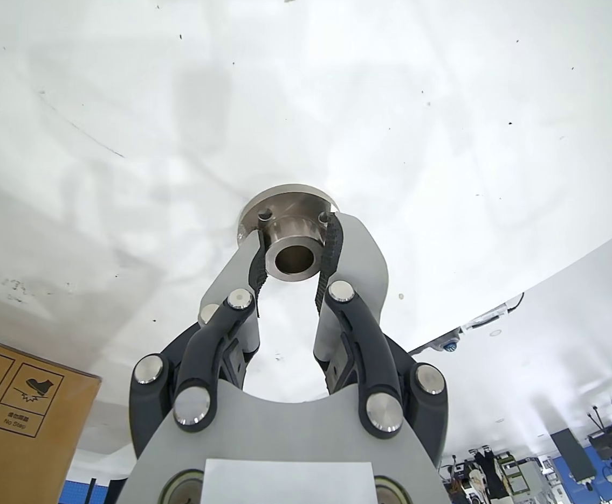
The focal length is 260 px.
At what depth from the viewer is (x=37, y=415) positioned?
0.545ft

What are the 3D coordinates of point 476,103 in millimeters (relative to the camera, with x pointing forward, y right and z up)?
(99, 70, 61)

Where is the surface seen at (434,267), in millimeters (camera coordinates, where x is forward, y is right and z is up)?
(167, 81, -10)

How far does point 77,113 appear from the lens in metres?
0.083

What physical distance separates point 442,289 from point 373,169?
116mm

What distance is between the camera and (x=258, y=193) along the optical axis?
0.116 meters

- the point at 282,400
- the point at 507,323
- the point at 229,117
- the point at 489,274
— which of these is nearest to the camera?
the point at 229,117

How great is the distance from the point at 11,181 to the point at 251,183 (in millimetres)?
103

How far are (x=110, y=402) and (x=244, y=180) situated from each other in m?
0.281

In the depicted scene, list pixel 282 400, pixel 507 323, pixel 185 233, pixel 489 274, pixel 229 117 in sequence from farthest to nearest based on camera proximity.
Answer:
pixel 507 323 > pixel 282 400 > pixel 489 274 > pixel 185 233 > pixel 229 117

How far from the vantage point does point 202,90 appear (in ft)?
0.279

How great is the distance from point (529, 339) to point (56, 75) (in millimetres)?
1989

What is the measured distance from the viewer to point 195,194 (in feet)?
0.368

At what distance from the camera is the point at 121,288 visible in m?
0.146

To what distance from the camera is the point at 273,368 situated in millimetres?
229

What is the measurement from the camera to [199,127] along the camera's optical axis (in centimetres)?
9.3

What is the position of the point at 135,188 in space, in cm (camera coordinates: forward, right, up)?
(10.6, -7.5, 2.8)

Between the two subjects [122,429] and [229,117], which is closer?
[229,117]

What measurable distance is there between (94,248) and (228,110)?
0.101 m

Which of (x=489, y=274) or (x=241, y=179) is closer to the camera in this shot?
(x=241, y=179)

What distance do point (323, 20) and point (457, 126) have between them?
0.070 m

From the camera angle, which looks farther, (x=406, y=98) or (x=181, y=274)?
(x=181, y=274)

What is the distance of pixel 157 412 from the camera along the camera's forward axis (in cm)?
6.4
